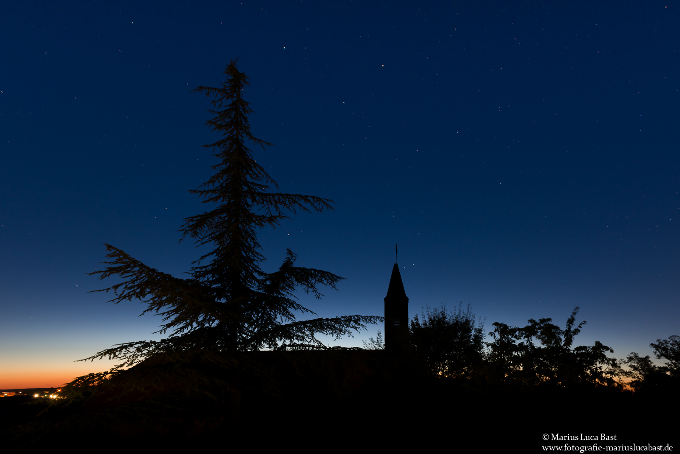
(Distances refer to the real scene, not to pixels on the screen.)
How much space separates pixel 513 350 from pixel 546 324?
1.72 meters

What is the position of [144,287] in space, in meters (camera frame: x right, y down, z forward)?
(-4.96, 1.53, 8.27)

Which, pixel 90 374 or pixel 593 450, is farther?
pixel 593 450

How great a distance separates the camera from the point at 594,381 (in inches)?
508

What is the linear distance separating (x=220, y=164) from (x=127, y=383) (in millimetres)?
7793

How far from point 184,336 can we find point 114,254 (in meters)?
3.00

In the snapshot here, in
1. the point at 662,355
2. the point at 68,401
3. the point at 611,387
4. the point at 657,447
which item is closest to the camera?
the point at 68,401

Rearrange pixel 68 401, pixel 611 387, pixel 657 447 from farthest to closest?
pixel 611 387 > pixel 657 447 > pixel 68 401

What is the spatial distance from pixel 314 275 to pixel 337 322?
2190 millimetres

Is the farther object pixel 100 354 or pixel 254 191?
pixel 254 191

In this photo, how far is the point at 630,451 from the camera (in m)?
10.4

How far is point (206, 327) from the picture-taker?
404 inches

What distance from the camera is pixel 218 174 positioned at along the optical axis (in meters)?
12.5

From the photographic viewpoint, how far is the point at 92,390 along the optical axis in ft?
23.9

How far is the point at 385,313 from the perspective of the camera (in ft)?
118

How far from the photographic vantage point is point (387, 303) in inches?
1417

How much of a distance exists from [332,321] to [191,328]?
4.19 m

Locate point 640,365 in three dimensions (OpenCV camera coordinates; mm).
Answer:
(29154, 13444, 31672)

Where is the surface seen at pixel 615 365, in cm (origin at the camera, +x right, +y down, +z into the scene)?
(1074, 537, 1270)

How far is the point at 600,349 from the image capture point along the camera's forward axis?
12680 millimetres

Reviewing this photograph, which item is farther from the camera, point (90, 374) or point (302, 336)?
point (302, 336)

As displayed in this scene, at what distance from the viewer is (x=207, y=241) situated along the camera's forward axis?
12.4 meters

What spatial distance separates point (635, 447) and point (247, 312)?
43.6ft
